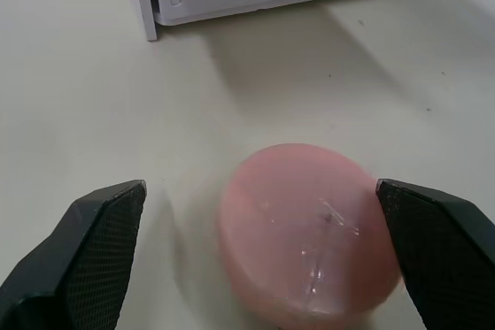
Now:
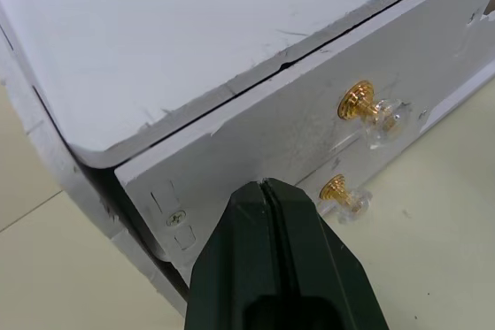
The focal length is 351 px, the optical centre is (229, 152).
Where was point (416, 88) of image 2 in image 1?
out of view
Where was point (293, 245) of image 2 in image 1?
on the gripper
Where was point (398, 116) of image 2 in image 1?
out of view
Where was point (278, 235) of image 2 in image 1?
on the gripper
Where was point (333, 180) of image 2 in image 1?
out of view
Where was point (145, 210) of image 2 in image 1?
out of view
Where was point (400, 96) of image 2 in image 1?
out of view
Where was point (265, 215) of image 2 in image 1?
on the gripper
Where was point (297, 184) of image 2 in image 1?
out of view
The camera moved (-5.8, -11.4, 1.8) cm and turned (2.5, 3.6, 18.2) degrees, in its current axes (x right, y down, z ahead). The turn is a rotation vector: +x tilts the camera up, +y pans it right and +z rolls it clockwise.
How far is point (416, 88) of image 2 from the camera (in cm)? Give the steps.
Match in image 1: out of view, so can't triangulate
Depth by eye ≈ 13.9 cm
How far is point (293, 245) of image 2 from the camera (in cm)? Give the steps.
Match in image 1: it moves with the camera, so can't triangulate
Depth by eye ≈ 6.6 cm
